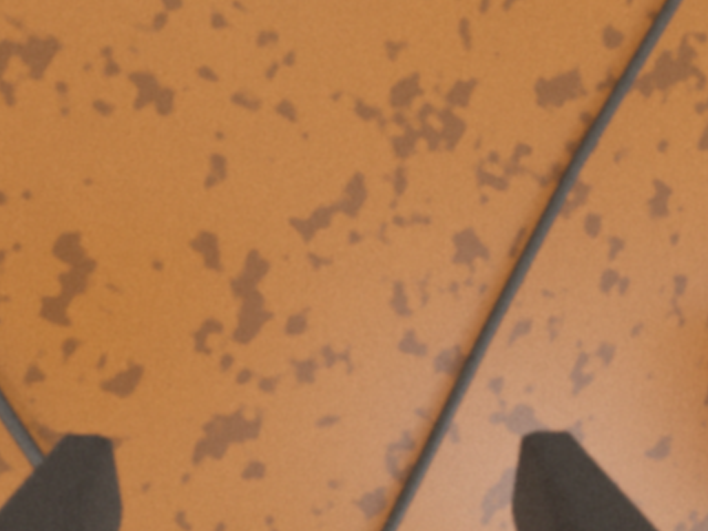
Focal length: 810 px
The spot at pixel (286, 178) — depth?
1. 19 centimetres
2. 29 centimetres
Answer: 1.
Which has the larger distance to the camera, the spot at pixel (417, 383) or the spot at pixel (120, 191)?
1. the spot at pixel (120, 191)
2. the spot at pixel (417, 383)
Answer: 2.
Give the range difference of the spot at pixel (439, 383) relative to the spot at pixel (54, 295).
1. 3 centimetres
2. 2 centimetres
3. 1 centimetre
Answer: 1.
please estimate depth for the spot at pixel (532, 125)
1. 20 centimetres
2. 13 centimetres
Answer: 1.
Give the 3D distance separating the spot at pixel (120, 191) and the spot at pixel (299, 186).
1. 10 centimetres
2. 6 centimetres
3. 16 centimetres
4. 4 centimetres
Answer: 4.
